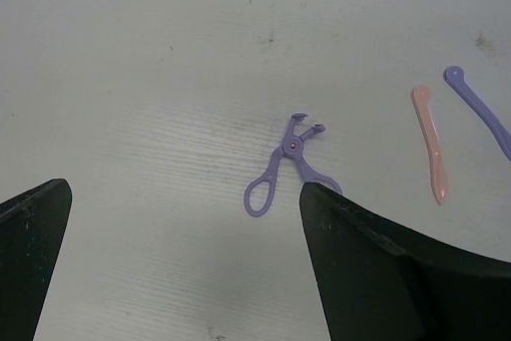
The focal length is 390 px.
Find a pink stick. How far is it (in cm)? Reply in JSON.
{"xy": [431, 144], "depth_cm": 34.3}
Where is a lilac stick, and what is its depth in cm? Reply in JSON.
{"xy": [484, 113], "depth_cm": 34.2}
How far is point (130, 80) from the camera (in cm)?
37.7
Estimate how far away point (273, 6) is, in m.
0.374
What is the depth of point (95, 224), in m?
0.361
